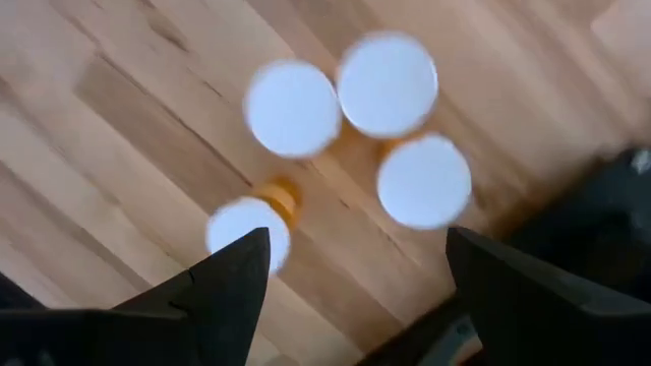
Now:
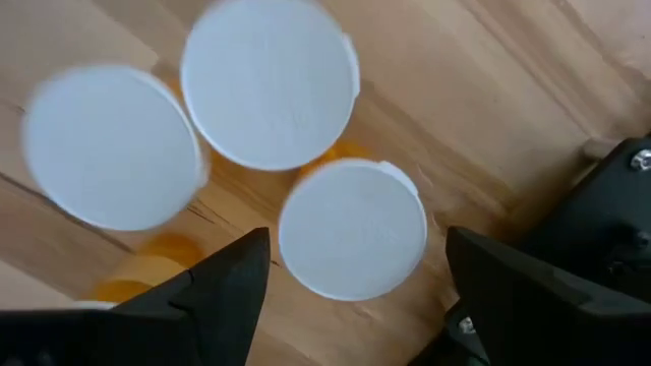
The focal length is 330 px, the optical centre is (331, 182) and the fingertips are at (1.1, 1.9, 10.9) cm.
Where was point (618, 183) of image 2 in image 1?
[620, 181]
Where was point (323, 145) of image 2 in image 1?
[408, 127]
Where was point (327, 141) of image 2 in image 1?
[410, 125]
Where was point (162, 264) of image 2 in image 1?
[279, 194]
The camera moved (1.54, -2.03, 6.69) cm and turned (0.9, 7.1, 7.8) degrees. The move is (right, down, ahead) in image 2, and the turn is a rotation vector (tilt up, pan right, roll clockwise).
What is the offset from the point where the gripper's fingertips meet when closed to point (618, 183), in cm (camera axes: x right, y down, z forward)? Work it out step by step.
Match in image 1: (620, 181)
Lens distortion: small
Corrected for the turn = (620, 181) rotated by (-0.9, -7.1, -7.8) degrees = (552, 153)
Parallax in x = 552 - 618 = -66 px
Pixels from centre = 552 - 331 = 221 px
Depth = (focal length · move right - pixels from centre · move ahead) / parallax = (330 · 1.54 - 221 · 6.69) / (-66) = (508.2 - 1478.49) / (-66) = -970.29 / (-66) = 14.7 cm
Right of the camera ≈ 13.0 cm
Down from the camera ≈ 0.1 cm
Offset = (right, down, depth) - fingertips = (13.0, 0.1, 14.7) - (1.1, 1.9, 10.9) = (11.9, -1.8, 3.8) cm
Would the fingertips close on that exact spot? no
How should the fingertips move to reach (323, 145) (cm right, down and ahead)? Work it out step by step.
Match in image 1: (408, 127)
Lens distortion: small
Corrected for the turn = (408, 127) rotated by (-0.9, -7.1, -7.8) degrees = (358, 126)
Parallax in x = 358 - 323 = 35 px
Pixels from centre = 358 - 331 = 27 px
Depth = (focal length · move right - pixels from centre · move ahead) / parallax = (330 · 1.54 - 27 · 6.69) / 35 = (508.2 - 180.63) / 35 = 327.57 / 35 = 9.4 cm
Right of the camera = (x - centre x) · depth / focal length = (323 - 331) · 9.4 / 330 = -0.2 cm
Down from the camera = (y - centre y) · depth / focal length = (145 - 182) · 9.4 / 330 = -1.1 cm
Offset = (right, down, depth) - fingertips = (-0.2, -1.1, 9.4) - (1.1, 1.9, 10.9) = (-1.3, -3.0, -1.5) cm
Would the fingertips close on that exact spot? no
